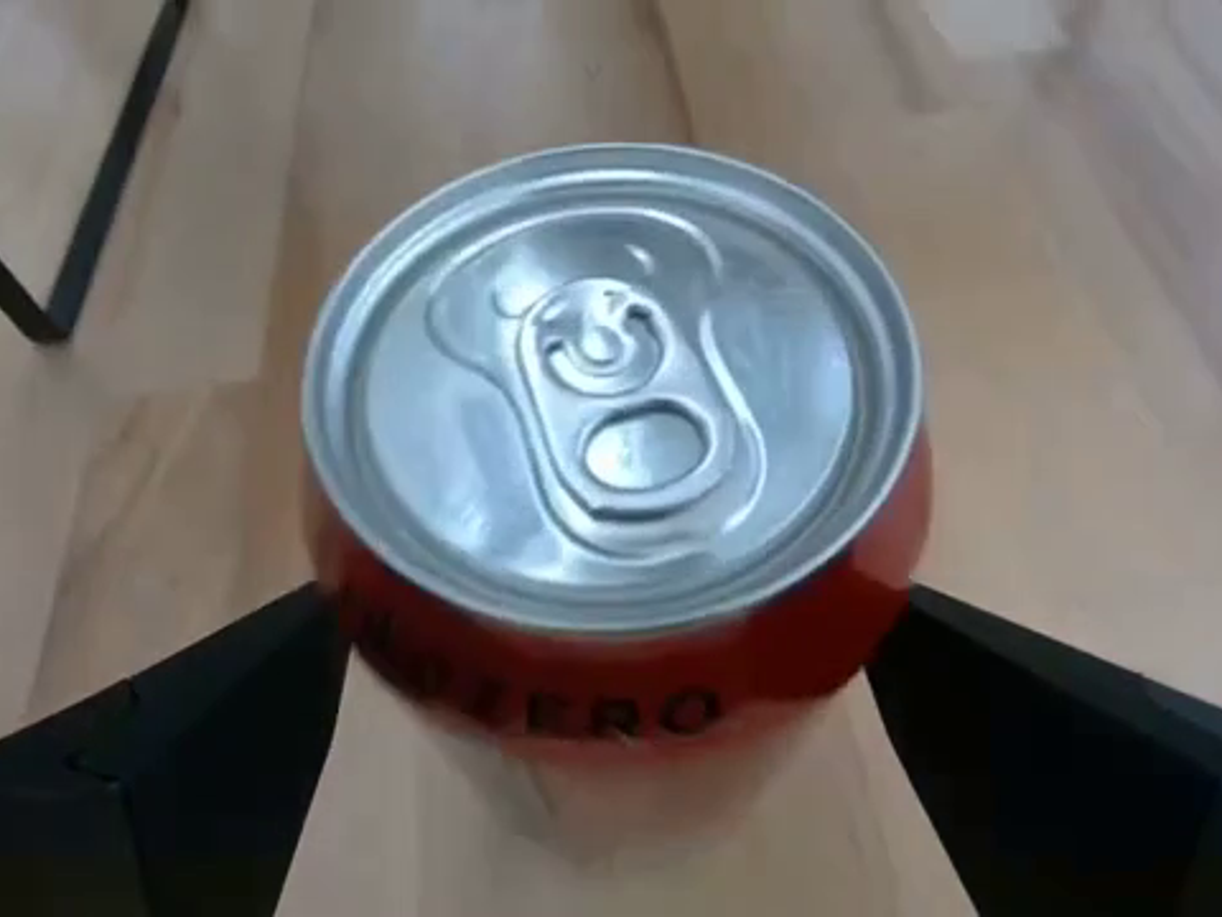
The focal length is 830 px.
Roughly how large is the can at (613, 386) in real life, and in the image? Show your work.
True size ≈ 6.9 cm
Opposite edges: (607, 145), (625, 782)
Apparent size = sqrt((625 - 607)^2 + (782 - 145)^2) = 637 px
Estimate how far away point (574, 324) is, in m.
0.08
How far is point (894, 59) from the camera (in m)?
0.29
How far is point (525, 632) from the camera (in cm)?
7.1
